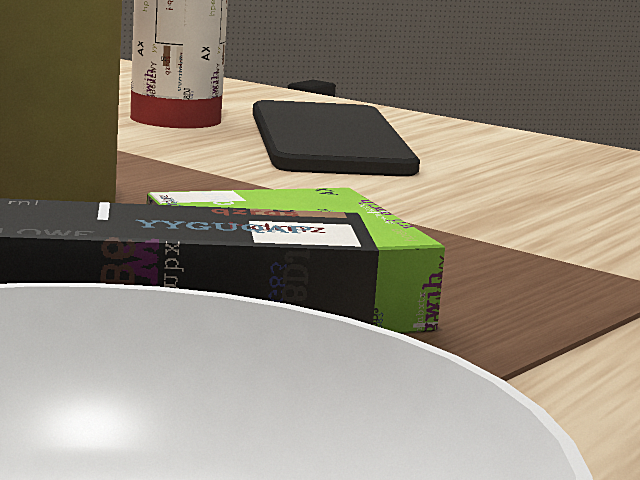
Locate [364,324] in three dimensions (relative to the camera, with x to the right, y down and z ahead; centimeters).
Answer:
(1.0, 1.9, 33.6)

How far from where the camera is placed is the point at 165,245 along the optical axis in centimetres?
37.6

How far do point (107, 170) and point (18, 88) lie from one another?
0.054 m

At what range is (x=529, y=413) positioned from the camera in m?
0.291

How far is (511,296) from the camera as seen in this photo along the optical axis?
496 mm

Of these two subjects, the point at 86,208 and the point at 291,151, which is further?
the point at 291,151

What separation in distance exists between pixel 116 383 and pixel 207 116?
424 mm

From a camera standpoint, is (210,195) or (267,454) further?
(210,195)

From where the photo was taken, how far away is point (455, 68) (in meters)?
3.588

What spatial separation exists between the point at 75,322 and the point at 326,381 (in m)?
0.062

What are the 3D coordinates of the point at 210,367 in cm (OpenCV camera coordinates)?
(-2.5, 3.0, 34.2)

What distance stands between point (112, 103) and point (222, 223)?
0.170m

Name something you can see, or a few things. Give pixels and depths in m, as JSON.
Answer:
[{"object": "phone", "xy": [332, 139], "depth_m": 0.704}]

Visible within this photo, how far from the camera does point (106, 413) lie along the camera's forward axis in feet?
1.099

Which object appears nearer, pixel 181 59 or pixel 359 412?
pixel 359 412

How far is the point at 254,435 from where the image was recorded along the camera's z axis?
329mm

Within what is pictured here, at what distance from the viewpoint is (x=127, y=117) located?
76.5 cm

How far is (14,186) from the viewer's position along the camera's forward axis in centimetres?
52.4
